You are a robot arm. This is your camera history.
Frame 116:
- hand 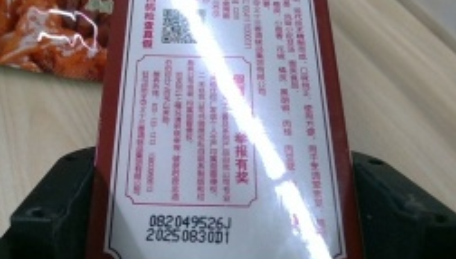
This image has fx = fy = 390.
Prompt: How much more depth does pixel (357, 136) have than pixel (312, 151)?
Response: 7.1 cm

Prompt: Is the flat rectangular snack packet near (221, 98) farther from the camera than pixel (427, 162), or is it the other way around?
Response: Pixel (427, 162)

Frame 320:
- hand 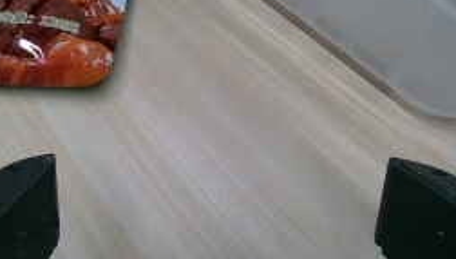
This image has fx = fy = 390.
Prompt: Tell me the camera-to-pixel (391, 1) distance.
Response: 15.1 cm

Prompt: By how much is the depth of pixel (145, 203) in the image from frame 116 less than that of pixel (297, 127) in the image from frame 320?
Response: 9.4 cm

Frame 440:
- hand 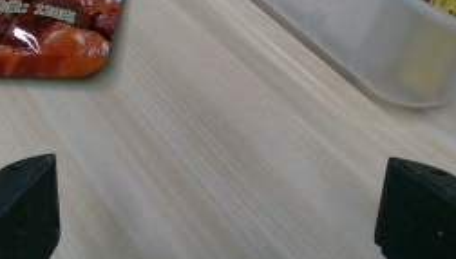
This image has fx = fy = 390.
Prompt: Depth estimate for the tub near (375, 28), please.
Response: 15.3 cm

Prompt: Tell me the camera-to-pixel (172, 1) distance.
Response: 19.4 cm

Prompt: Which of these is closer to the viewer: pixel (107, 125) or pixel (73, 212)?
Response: Pixel (73, 212)

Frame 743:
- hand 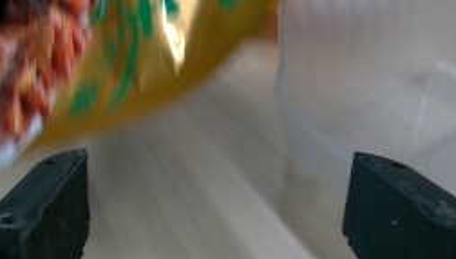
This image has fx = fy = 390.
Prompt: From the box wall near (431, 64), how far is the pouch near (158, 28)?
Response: 21.7 cm

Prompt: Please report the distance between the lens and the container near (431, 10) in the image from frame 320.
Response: 14.2 cm

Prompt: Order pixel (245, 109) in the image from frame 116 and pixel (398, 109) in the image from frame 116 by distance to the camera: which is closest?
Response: Pixel (245, 109) in the image from frame 116

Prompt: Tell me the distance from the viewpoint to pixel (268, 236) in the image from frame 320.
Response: 13.9 cm

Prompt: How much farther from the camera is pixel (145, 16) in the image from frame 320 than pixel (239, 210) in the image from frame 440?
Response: 5.7 cm

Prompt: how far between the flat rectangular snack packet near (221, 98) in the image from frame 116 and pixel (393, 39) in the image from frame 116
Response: 11.8 cm

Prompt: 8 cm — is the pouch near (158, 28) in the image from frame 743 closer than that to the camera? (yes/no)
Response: No

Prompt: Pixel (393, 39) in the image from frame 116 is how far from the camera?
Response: 17.5 cm

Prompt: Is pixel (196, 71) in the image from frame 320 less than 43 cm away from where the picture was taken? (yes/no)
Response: Yes

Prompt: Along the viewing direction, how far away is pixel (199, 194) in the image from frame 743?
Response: 22.9 cm

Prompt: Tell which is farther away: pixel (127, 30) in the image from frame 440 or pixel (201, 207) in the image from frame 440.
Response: Pixel (127, 30) in the image from frame 440

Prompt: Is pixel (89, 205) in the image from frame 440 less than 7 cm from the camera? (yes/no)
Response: No

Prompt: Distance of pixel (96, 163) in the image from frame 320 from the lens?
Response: 14.6 cm

